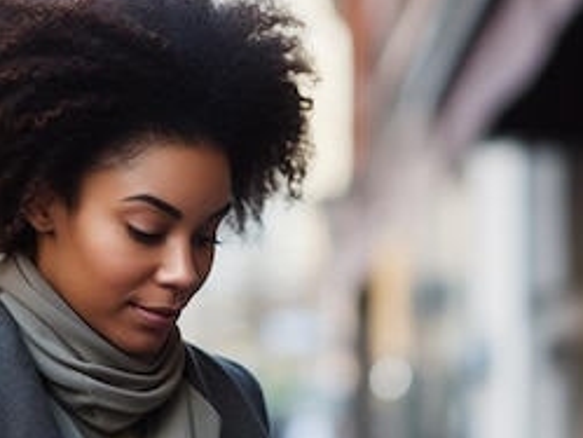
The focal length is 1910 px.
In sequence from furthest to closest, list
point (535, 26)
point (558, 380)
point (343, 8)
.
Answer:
point (343, 8) → point (558, 380) → point (535, 26)

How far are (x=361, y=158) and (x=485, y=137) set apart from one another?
1507 centimetres

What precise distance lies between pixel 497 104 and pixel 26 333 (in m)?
7.87

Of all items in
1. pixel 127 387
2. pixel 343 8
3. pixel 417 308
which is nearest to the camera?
pixel 127 387

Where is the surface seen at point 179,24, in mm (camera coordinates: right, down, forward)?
(-133, -229, 2267)

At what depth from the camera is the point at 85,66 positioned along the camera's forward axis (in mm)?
2169

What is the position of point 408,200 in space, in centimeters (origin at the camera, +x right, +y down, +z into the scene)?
(112, -18, 1831)

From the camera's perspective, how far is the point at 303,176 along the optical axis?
2.54 metres

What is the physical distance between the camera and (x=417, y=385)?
21672 millimetres

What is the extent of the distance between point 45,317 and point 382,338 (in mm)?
25905

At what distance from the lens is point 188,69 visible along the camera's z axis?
7.32ft

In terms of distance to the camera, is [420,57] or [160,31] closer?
[160,31]

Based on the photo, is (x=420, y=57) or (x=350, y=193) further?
(x=350, y=193)

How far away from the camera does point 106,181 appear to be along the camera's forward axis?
7.04 ft

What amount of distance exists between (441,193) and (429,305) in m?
1.47

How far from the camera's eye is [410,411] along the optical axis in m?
23.0

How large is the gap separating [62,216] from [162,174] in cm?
14

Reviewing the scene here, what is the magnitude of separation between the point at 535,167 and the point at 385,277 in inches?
509

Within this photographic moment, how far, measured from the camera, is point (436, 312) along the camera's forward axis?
19643 mm

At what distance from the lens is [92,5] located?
86.3 inches

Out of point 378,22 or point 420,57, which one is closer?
point 420,57

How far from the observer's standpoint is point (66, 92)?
2.17 m

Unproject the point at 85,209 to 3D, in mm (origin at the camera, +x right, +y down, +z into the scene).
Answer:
(-232, -11, 2157)
